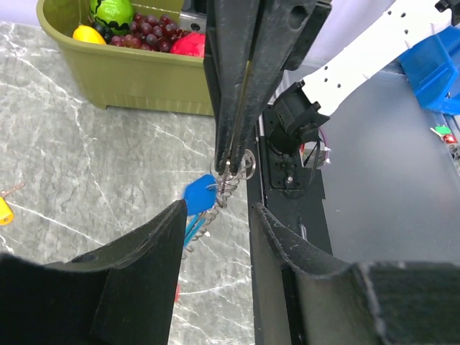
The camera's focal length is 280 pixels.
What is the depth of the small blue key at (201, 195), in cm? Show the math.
Actual size ≈ 1.9 cm
Opposite edges: (197, 179), (205, 211)
Size in the image = √((205 - 197)² + (211 - 179)²) = 33 px
Distance from the camera = focal length × actual size / size in the image = 280 × 1.9 / 33 = 16.1 cm
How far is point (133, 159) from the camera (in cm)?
50.3
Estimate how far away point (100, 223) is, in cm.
44.2
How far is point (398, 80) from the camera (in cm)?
78.6
